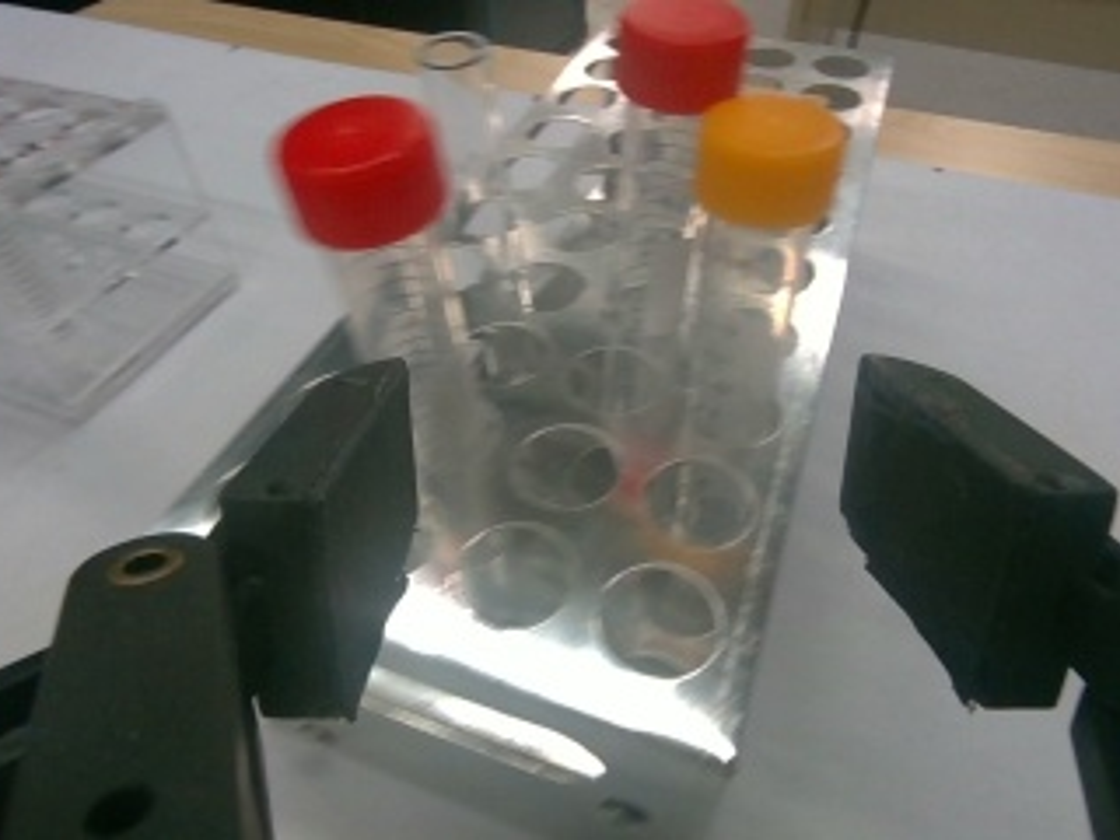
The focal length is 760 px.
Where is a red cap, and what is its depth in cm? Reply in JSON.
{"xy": [358, 148], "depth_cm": 9.2}
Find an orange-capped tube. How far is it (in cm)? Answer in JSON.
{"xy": [775, 138], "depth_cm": 10.3}
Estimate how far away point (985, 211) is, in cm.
32.2
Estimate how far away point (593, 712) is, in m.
0.106
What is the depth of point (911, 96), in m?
1.995
